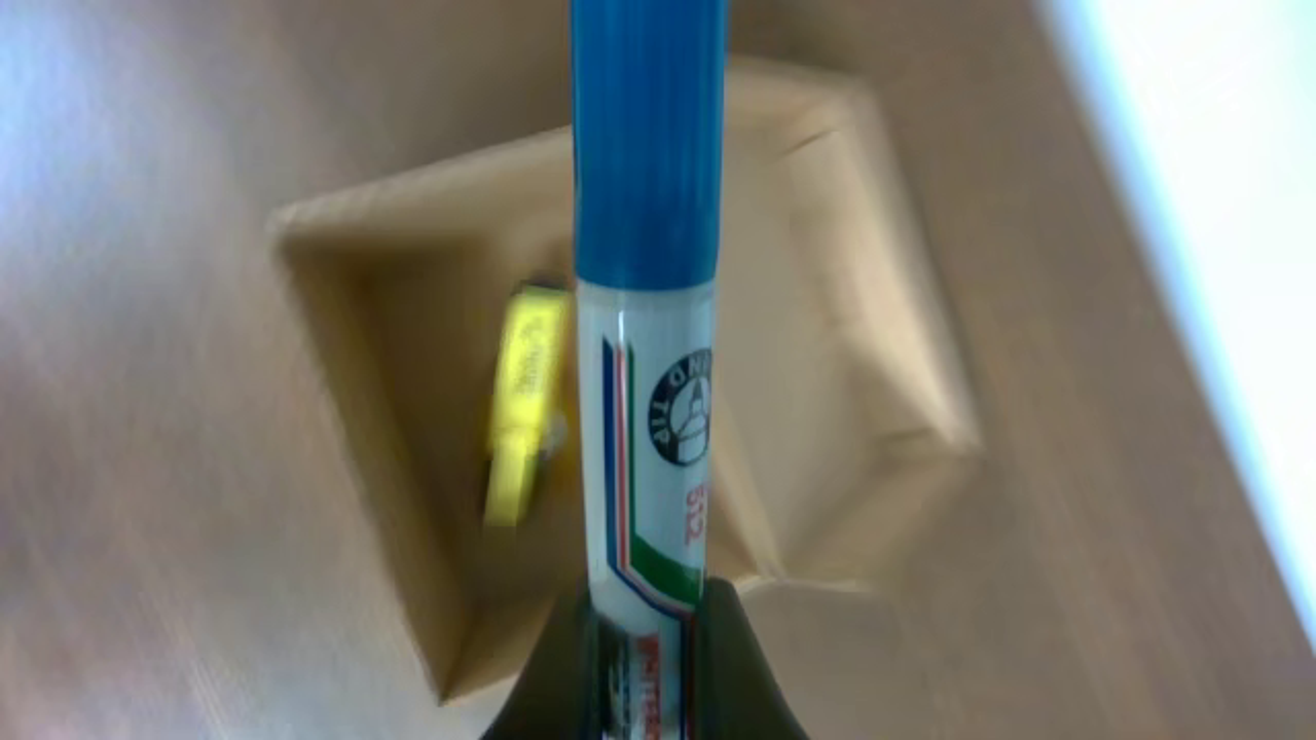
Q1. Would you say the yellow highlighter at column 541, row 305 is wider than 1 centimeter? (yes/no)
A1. Yes

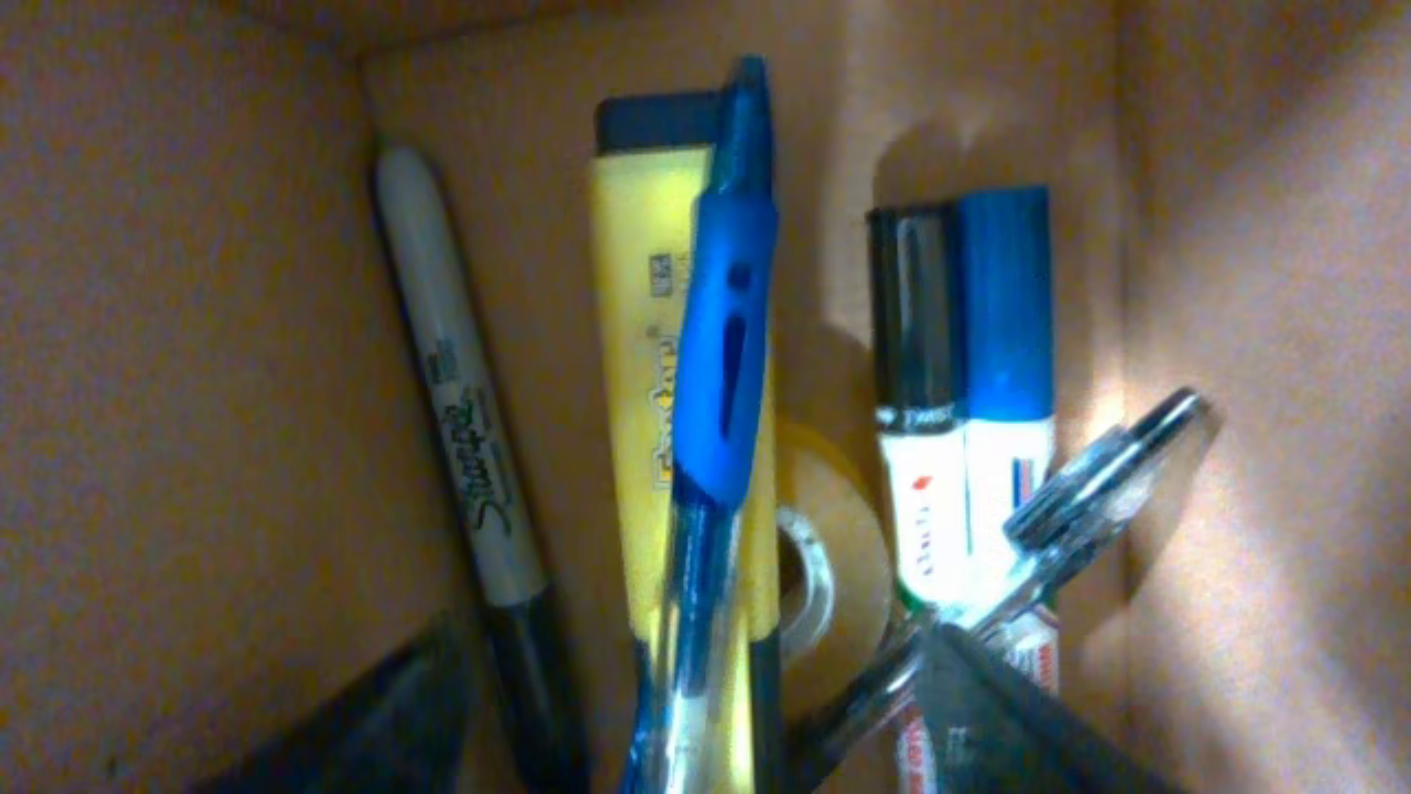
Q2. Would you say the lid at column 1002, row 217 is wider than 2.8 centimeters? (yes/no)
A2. No

